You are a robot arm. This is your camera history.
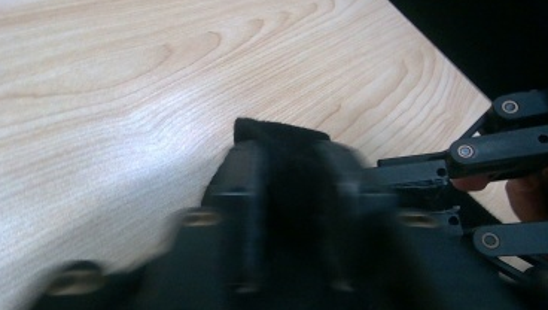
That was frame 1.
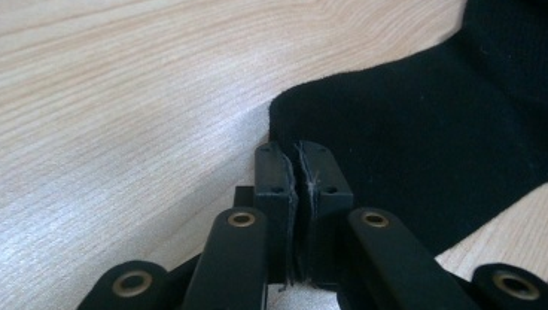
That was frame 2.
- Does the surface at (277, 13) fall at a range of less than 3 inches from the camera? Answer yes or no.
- No.
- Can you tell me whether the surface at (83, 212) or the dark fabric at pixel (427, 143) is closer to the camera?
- Pretty sure it's the surface at (83, 212).
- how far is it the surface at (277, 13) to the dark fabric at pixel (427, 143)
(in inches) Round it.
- Roughly 4 inches.
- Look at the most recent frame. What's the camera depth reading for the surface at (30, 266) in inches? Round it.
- The surface at (30, 266) sits about 3 inches away.
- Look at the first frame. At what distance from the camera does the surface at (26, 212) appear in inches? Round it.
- Estimated at 5 inches.
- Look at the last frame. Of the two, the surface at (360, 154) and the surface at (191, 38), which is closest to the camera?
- The nearer one is the surface at (360, 154).
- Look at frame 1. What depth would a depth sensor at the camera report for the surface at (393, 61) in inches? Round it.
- Roughly 13 inches.
